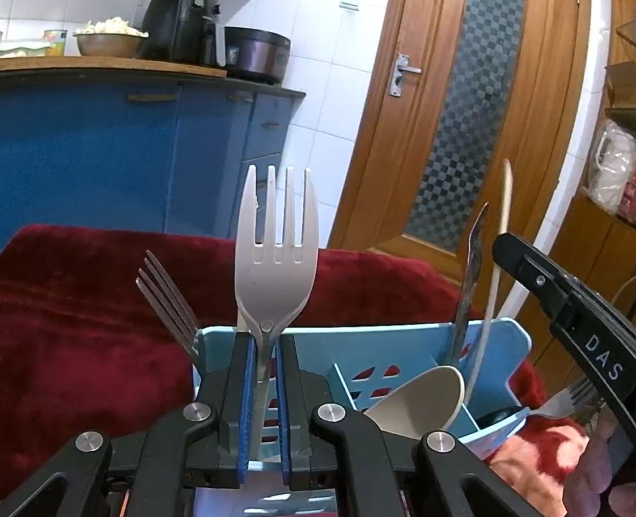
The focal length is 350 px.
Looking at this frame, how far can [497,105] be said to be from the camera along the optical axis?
1.18 meters

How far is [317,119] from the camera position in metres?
1.39

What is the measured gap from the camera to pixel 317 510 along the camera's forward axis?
118 millimetres

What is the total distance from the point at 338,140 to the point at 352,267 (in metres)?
1.08

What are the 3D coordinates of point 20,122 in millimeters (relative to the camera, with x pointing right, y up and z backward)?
(-415, 197, -334)

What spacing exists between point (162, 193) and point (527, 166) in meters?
1.34

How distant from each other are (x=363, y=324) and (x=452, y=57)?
1.28 metres

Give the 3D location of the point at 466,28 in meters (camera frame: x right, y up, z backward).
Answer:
(0.631, 0.901, -1.091)

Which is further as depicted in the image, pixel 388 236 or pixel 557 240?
pixel 388 236

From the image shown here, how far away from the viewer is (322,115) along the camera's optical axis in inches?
54.35

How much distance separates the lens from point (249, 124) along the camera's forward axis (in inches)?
41.84

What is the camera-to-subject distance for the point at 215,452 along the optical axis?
0.222 ft

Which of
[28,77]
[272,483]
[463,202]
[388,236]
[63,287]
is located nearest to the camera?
[272,483]

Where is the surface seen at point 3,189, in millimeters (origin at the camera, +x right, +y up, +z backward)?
(-449, 101, -347)

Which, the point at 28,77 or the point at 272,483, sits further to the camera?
the point at 28,77

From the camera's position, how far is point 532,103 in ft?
3.69

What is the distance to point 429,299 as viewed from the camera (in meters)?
0.42

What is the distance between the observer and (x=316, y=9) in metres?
1.20

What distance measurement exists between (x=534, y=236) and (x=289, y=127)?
117.0 centimetres

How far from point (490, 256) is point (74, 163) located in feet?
4.91

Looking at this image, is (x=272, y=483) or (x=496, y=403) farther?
(x=496, y=403)

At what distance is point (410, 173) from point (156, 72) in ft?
3.52

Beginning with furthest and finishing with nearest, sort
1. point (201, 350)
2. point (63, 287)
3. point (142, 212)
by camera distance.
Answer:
point (142, 212) > point (63, 287) > point (201, 350)
